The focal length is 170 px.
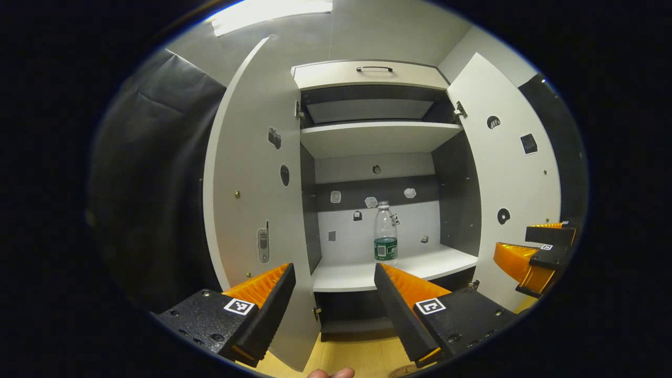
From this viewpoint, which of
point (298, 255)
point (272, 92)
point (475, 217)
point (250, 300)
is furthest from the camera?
point (475, 217)

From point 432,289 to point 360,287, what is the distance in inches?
12.36

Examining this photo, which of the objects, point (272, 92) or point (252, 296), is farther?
point (272, 92)

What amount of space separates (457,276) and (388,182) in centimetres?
48.4

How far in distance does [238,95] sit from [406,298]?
0.868 ft

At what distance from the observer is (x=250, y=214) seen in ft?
0.550

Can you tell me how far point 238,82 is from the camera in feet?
0.433

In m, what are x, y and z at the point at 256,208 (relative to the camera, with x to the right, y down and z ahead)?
(-0.093, 0.023, 0.181)

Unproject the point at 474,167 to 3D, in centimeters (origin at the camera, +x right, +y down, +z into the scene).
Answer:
(39.4, -7.6, 34.9)

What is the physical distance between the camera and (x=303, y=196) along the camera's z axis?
1.477ft

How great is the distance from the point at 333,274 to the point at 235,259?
1.248 feet

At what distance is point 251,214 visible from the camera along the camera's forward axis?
0.557 ft

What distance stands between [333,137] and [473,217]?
501 mm

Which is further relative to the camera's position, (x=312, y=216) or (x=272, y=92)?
(x=312, y=216)

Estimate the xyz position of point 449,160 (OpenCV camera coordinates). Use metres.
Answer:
(0.408, -0.125, 0.494)

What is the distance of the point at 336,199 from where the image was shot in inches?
24.68

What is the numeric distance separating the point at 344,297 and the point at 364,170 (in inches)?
22.75

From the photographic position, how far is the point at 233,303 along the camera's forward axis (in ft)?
0.203

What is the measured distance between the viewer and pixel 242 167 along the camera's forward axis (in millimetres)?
160

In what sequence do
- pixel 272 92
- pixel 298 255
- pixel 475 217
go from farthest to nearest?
pixel 475 217 → pixel 298 255 → pixel 272 92

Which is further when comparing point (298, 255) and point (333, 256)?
point (333, 256)

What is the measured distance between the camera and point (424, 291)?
0.085 metres

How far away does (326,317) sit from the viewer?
0.397m
